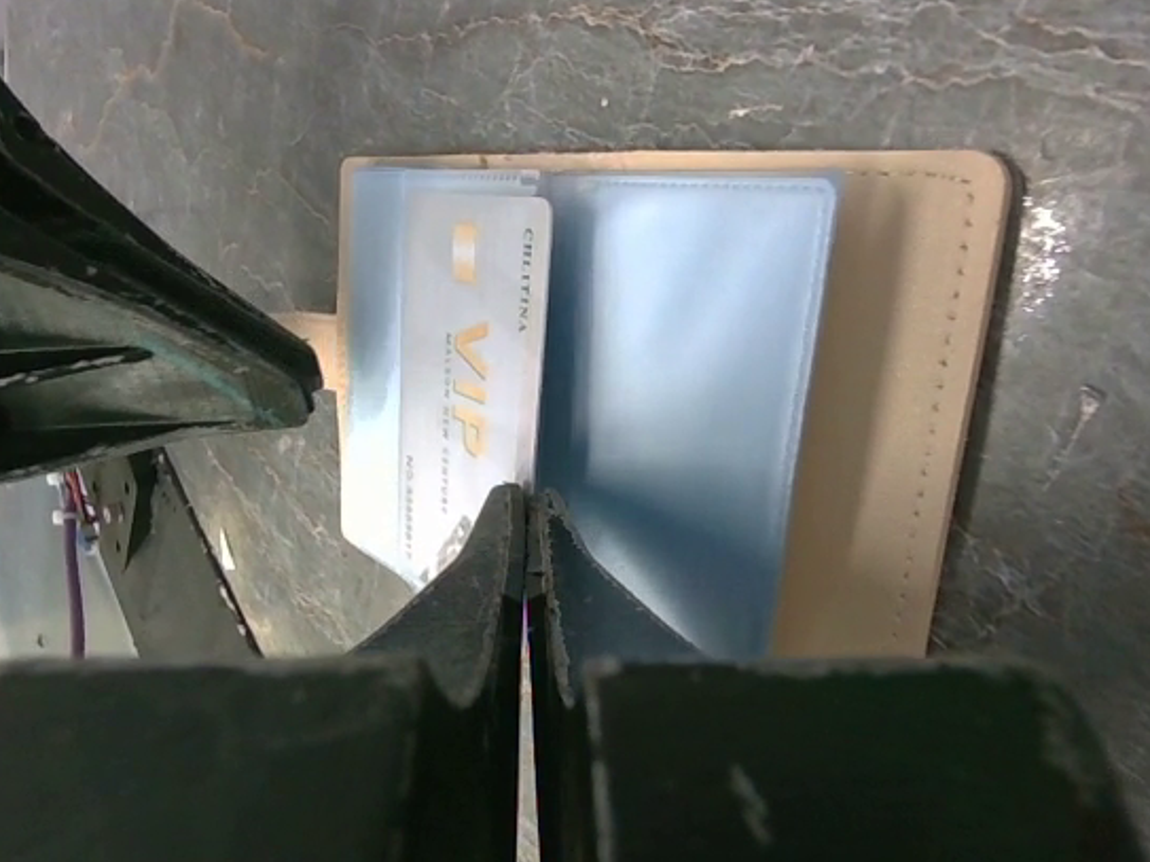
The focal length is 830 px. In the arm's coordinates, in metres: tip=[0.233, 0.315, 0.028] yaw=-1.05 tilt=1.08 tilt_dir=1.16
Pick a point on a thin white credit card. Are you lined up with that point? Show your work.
Thin white credit card: pixel (477, 250)
Where the gripper would land if it went straight down: (594, 491)
Offset right in the picture ≈ -0.015 m
Offset up in the picture ≈ 0.047 m
Picture right, in the arm's axes = (cos(yaw), sin(yaw)) = (cos(-1.05), sin(-1.05)) = (0.498, -0.867)
Picture up, in the arm's axes = (-sin(yaw), cos(yaw)) = (0.867, 0.498)
Move = offset right × picture right + offset up × picture up = -0.015 × (0.498, -0.867) + 0.047 × (0.867, 0.498) = (0.033, 0.036) m
New position = tip + move = (0.233, 0.315) + (0.033, 0.036) = (0.266, 0.351) m
Distance to move = √(0.033² + 0.036²) = 0.049 m
Lined up (within 0.02 m)? 0.049 ≥ 0.02, so no
